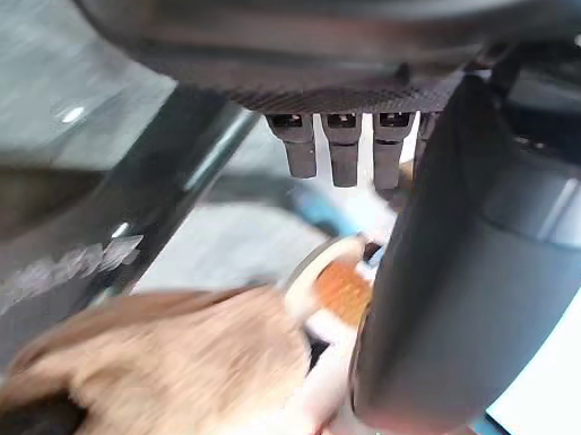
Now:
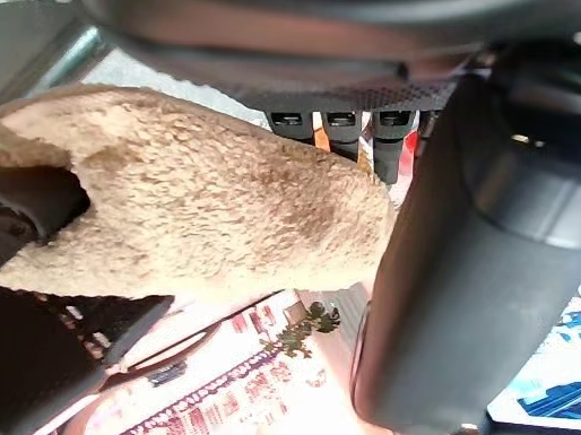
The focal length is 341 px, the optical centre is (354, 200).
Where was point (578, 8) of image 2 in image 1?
on the gripper
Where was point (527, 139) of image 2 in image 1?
on the gripper
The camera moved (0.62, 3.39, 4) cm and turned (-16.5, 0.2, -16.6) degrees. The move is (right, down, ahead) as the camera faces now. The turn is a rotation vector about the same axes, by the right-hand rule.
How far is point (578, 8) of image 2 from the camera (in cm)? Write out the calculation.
Match in image 1: it moves with the camera, so can't triangulate
Depth ≈ 6.7 cm
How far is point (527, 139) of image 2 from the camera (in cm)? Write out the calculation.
Match in image 1: it moves with the camera, so can't triangulate
Depth ≈ 7.1 cm
